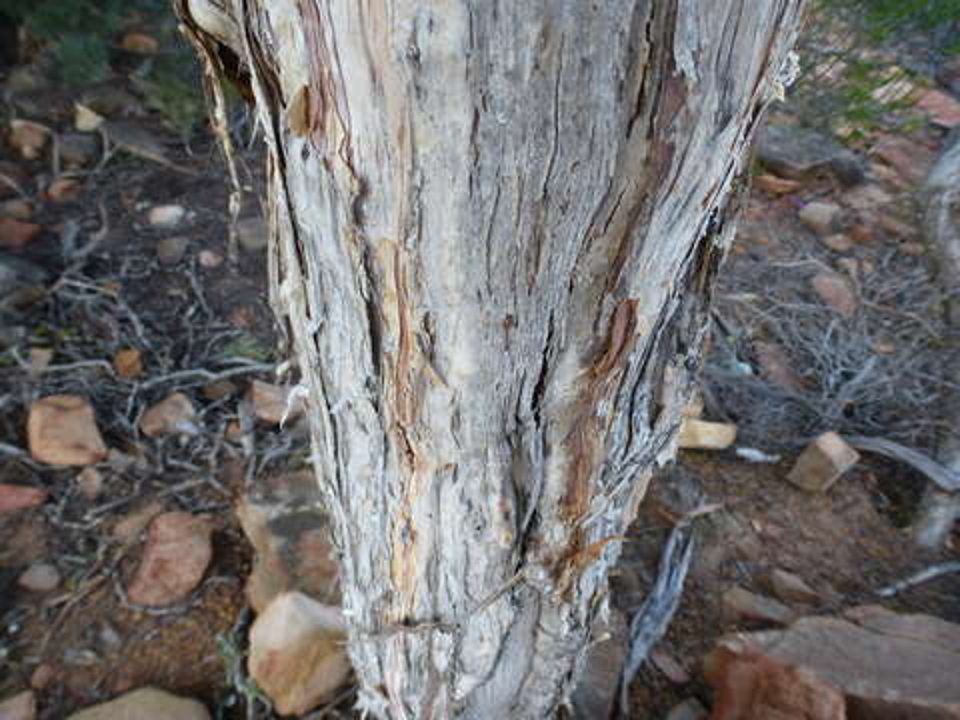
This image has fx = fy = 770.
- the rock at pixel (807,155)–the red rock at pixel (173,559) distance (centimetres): 141.3
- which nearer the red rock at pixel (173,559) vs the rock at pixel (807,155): red rock
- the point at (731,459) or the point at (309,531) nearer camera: point at (309,531)
